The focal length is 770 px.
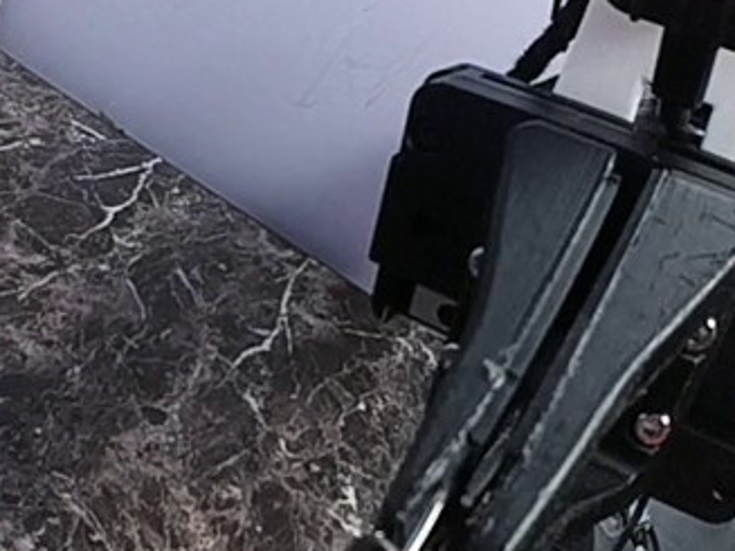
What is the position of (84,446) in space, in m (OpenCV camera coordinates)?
(-0.158, 0.097, 0.406)

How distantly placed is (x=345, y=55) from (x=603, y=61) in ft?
1.939

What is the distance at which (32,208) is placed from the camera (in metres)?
0.550

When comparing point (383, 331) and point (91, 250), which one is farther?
point (383, 331)

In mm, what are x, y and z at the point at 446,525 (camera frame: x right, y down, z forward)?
(9, 30, 89)

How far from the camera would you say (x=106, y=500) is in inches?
15.19

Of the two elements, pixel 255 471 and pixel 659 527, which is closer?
pixel 255 471

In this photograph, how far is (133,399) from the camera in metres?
0.456

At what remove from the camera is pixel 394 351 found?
657 millimetres

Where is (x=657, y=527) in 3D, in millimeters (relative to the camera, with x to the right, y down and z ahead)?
(256, 225, 628)

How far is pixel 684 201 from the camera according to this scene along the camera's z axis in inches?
4.66

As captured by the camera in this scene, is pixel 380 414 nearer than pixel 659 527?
Yes

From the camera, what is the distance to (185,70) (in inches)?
29.95

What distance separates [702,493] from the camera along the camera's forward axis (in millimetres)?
145

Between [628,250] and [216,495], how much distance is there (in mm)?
368

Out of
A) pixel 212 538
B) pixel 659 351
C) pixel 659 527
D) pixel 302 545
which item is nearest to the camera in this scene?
pixel 659 351

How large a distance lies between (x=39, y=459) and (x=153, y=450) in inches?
2.84

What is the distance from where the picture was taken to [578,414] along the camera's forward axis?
0.093 m

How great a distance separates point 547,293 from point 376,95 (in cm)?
63.7

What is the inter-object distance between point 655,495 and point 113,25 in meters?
0.763

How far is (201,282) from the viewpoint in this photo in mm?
594

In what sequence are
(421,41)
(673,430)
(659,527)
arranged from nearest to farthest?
(673,430)
(659,527)
(421,41)

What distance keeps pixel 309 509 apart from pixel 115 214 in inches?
11.55
